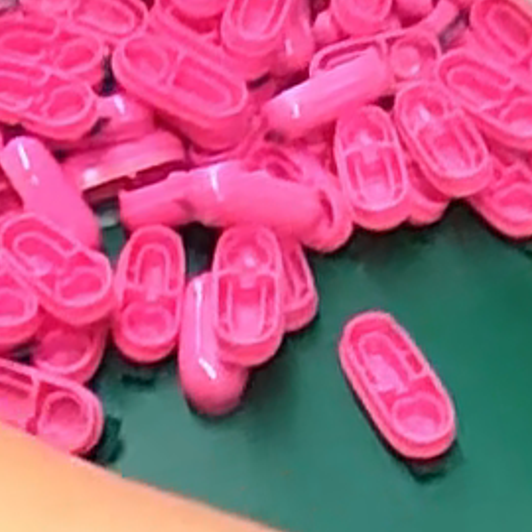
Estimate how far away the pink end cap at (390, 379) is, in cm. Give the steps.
Edge pixels: (352, 317), (442, 457)
Physical span ≈ 3.6 cm
Span in pixels = √((442 - 352)² + (457 - 317)²) = 166 px
Focal length ≈ 1310 px
Depth = focal length · physical span / span in pixels = 1310 · 3.6 / 166 = 28.4 cm
